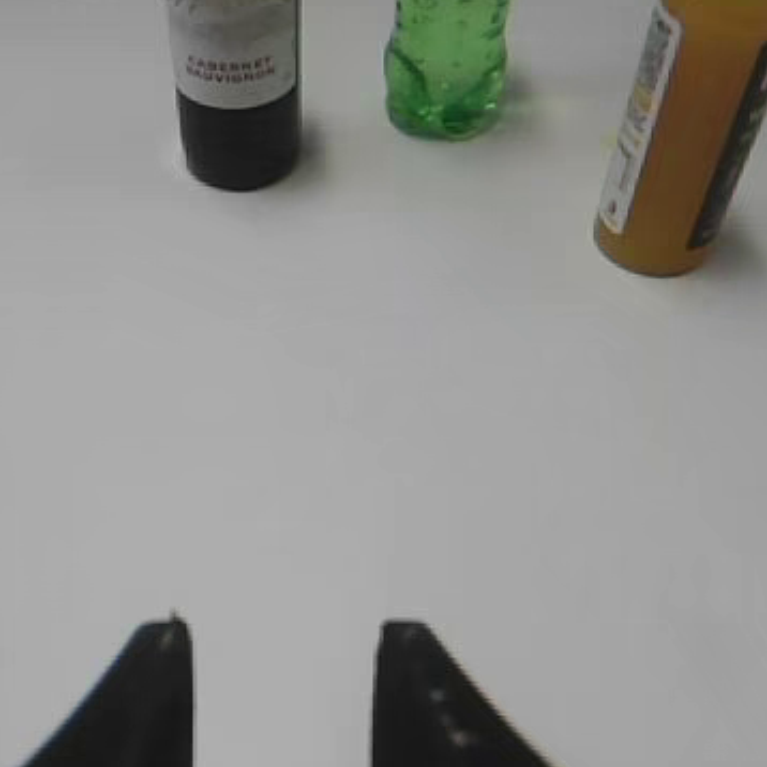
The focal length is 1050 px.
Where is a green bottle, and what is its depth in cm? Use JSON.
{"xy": [450, 35], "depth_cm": 51.7}
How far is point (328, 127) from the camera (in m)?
0.57
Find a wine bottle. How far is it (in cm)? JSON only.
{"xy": [232, 67], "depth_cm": 49.3}
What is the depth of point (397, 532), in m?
0.40
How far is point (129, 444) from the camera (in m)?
0.44
